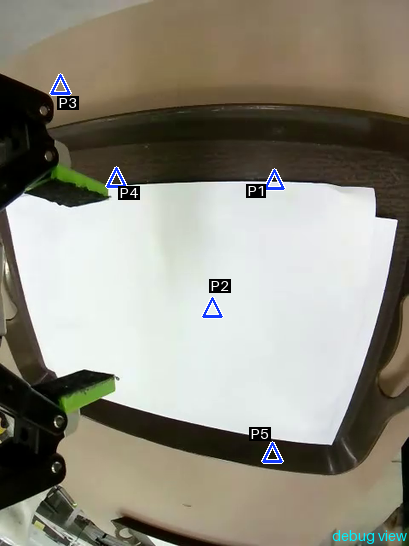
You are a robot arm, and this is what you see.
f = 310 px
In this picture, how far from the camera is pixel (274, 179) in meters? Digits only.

0.172

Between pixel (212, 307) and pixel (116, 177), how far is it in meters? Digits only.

0.115

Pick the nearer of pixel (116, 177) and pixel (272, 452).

pixel (116, 177)

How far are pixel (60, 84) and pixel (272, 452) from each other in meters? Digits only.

0.368

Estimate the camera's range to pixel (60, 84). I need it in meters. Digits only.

0.193

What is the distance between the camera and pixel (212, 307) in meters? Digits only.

0.220

